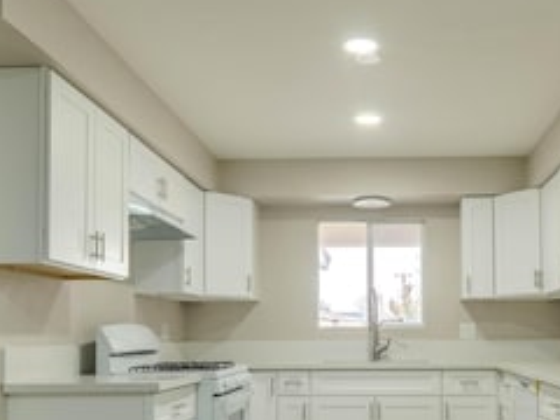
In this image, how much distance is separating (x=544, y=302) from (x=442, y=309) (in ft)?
2.67

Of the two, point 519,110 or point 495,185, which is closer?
point 519,110

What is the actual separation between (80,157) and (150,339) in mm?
1560

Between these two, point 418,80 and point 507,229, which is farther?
point 507,229

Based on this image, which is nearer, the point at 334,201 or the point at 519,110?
the point at 519,110

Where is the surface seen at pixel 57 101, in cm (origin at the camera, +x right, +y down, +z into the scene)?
(-86, -41, 307)

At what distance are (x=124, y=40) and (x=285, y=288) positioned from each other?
286cm

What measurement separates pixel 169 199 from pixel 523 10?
231 cm

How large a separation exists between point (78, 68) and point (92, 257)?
0.78 meters

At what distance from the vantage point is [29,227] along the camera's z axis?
9.68ft

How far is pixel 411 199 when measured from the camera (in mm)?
5535

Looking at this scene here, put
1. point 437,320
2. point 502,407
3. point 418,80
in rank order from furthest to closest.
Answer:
1. point 437,320
2. point 502,407
3. point 418,80

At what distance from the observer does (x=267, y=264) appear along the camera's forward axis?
5962 mm

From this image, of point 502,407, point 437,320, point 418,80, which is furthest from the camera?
point 437,320

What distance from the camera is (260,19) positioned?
318cm

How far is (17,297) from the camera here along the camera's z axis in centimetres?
333

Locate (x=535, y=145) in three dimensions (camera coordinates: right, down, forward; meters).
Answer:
(1.79, -0.44, 4.99)

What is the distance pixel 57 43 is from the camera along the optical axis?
9.88ft

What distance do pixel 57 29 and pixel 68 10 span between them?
149 mm

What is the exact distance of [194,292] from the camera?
4.94 metres

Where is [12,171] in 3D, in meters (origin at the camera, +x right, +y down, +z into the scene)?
(-1.02, -0.13, 3.01)

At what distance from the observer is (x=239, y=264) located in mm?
5396

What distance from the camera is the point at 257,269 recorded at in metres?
5.91
